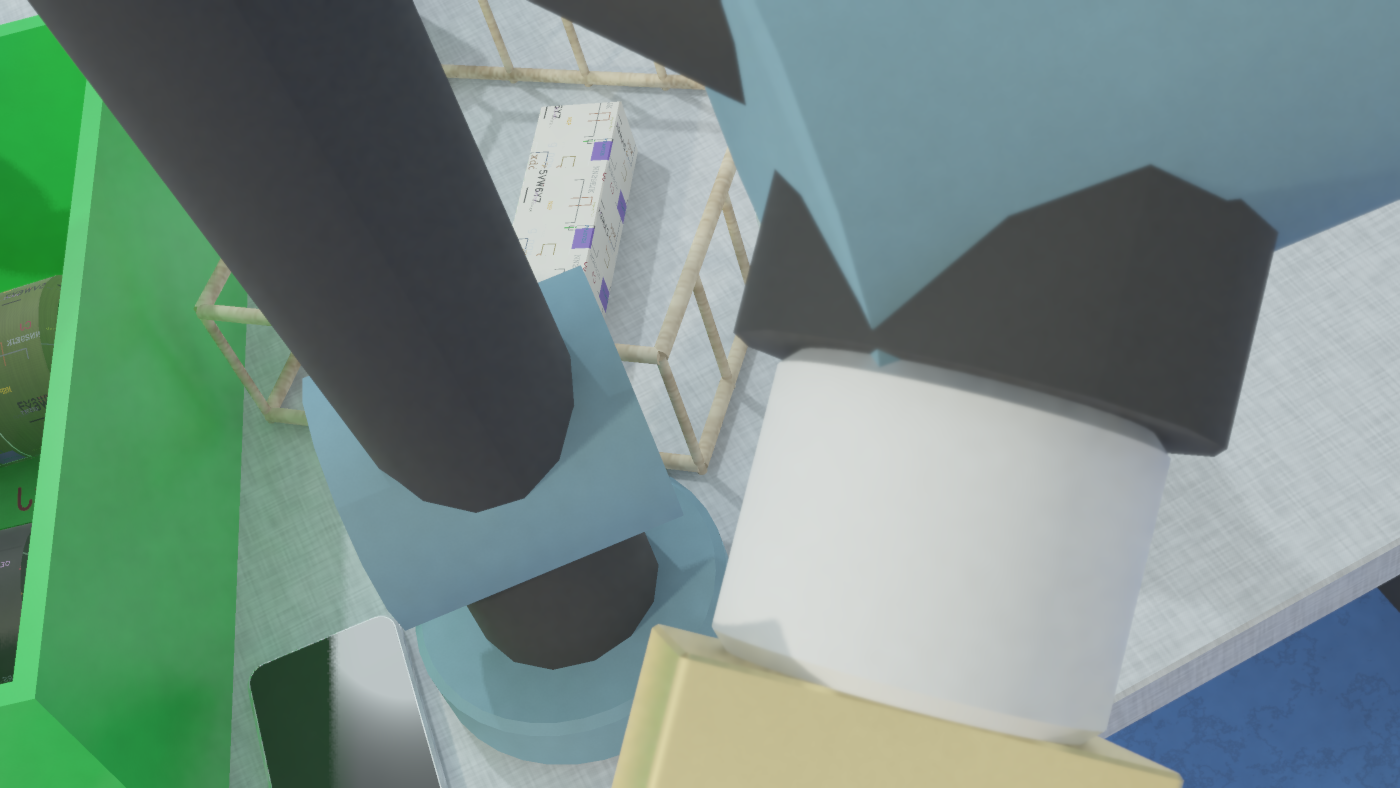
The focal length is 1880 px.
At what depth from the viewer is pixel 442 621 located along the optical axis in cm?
82.7

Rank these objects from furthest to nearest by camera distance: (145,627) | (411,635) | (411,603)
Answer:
(411,635) > (145,627) > (411,603)

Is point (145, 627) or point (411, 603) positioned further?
point (145, 627)

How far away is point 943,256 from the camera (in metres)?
0.27

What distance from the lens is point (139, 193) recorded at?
901mm

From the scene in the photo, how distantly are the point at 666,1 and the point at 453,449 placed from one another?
1.187 ft

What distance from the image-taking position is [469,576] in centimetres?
70.7

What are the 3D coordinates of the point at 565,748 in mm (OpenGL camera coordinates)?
(-57, -150, -794)

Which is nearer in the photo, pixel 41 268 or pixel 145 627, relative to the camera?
pixel 145 627

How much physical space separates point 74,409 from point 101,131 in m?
0.16

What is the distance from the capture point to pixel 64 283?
810 mm

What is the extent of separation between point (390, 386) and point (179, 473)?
1.031 feet

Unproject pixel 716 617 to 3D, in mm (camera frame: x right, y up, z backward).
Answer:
(3, -36, -306)

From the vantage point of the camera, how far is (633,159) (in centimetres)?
102.1

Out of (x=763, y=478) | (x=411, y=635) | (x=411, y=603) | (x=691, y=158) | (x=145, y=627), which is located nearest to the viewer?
(x=763, y=478)

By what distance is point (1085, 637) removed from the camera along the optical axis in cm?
28.6

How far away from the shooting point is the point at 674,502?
28.31 inches

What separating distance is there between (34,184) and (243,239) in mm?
553

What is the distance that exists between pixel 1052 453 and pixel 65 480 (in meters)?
0.56

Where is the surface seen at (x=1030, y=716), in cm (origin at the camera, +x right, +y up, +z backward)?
(4.9, -4.8, -28.1)

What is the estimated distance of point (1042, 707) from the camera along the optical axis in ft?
0.93

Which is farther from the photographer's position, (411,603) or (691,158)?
(691,158)

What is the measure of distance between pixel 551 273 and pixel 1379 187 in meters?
0.66
